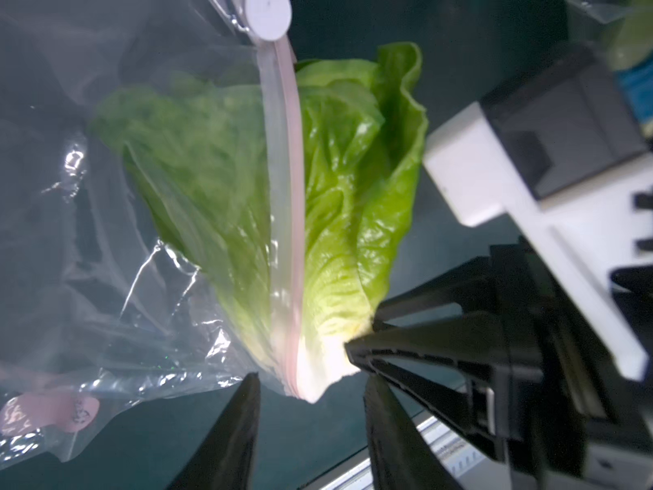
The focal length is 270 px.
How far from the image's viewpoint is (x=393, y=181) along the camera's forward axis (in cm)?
9.4

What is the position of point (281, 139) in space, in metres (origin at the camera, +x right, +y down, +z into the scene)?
(-0.014, -0.032, 0.086)

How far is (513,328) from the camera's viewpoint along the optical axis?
0.11 metres

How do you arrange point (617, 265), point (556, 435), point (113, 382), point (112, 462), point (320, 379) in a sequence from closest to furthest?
point (617, 265)
point (556, 435)
point (320, 379)
point (113, 382)
point (112, 462)

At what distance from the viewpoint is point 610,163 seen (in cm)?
7.1

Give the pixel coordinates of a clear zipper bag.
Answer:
(54,211)

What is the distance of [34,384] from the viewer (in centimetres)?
16.2

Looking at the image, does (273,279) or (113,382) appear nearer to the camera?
(273,279)

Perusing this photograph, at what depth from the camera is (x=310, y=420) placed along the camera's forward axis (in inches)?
10.23

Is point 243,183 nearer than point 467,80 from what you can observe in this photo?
Yes

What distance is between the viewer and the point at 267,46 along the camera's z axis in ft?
0.27

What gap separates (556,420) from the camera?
10.5cm

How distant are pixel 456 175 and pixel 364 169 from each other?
31 millimetres

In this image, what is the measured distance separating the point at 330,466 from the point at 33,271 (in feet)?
0.98

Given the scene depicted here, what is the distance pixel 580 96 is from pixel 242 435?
117mm

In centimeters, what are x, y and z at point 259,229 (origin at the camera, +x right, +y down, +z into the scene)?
(-2.4, -0.5, 9.6)

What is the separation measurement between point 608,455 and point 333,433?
23.2 cm

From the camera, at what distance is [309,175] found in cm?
9.8
